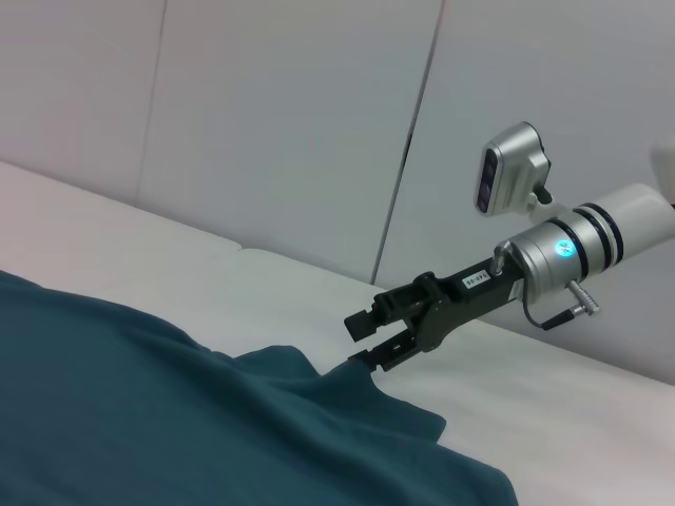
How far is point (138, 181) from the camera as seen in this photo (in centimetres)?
96.2

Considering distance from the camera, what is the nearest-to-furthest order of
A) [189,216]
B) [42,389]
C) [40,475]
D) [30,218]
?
[40,475]
[42,389]
[30,218]
[189,216]

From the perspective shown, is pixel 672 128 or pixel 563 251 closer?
pixel 563 251

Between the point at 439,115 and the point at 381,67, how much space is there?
3.77 inches

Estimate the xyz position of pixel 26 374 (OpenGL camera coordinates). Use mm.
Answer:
(-202, -78, -431)

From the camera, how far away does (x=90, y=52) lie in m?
0.950

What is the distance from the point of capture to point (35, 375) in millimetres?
432

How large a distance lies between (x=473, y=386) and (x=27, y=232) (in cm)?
51.3

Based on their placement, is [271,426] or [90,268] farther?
[90,268]

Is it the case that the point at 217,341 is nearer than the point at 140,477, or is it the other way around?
the point at 140,477

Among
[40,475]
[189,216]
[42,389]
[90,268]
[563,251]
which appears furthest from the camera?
[189,216]

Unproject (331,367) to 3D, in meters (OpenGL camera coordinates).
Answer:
(0.001, -0.098, -0.568)

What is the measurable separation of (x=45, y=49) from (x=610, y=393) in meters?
0.900

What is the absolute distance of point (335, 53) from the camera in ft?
2.727

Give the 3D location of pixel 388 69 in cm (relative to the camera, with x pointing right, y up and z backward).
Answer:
(7.3, 23.8, -81.3)

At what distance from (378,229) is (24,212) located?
1.454 ft

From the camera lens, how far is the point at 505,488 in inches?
16.25

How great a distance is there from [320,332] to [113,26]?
1.911 ft

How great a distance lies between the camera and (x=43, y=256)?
66.6cm

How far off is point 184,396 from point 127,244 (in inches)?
14.97

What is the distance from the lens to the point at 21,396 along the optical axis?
406 mm

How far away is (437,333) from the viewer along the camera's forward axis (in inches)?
20.76

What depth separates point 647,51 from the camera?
719 mm
